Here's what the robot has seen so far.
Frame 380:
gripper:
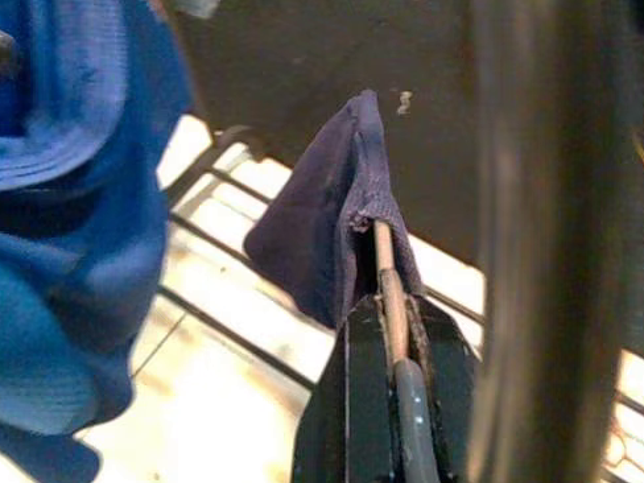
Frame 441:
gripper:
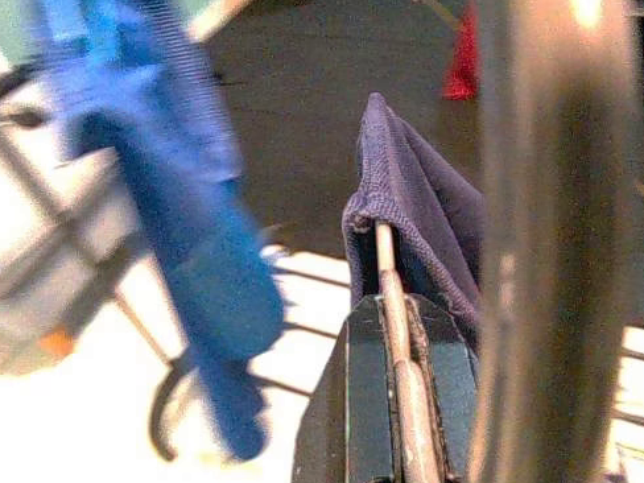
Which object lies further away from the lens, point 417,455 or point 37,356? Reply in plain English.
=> Point 37,356, it's more distant.
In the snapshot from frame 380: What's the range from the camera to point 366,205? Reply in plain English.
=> 12.3 centimeters.
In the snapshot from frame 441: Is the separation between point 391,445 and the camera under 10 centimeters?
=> yes
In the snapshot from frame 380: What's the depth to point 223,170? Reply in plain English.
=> Somewhere near 97.1 centimeters.
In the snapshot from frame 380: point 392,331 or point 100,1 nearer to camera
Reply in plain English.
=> It's point 392,331.
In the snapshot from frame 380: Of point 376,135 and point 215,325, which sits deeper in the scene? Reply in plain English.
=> The farther one is point 215,325.
